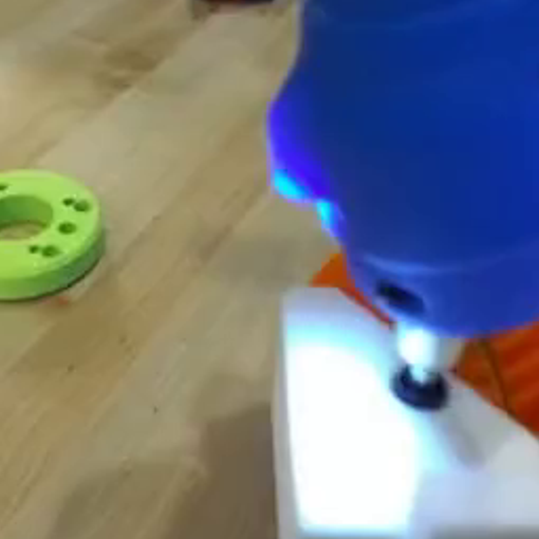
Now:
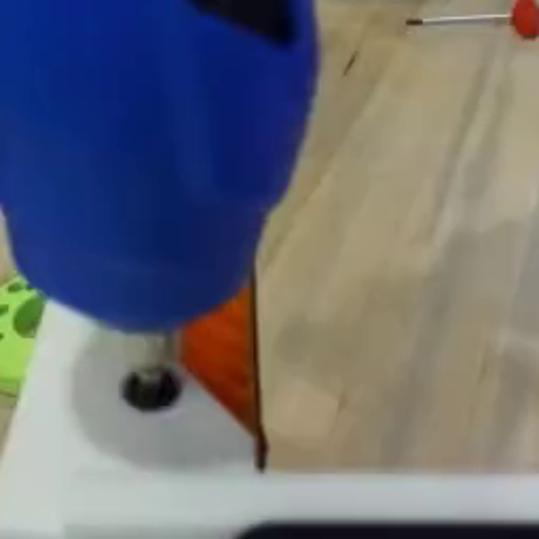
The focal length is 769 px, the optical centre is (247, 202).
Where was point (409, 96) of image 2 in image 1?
hidden
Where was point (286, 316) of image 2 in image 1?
[267, 255]
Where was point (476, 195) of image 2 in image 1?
hidden
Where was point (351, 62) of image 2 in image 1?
hidden
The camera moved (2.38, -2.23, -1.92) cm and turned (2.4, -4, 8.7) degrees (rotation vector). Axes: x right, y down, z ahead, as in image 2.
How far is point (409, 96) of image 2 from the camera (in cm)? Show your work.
Same point in image 1: hidden, so can't triangulate
Estimated depth ~ 63.8 cm
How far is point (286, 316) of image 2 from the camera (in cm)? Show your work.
Same point in image 1: (267, 255)
Lens distortion: small
Without the rotation = (267, 255) rotated by (-2.4, 4, -8.7) degrees = (331, 280)
Disparity in x = 331 - 286 = 45 px
Pixels from centre = 331 - 247 = 84 px
Depth = (focal length * move right - pixels from centre * move ahead) / disparity = (769 * 2.38 - 84 * (-1.92)) / 45 = (1830.22 - (-161.28)) / 45 = 1991.5 / 45 = 44.3 cm
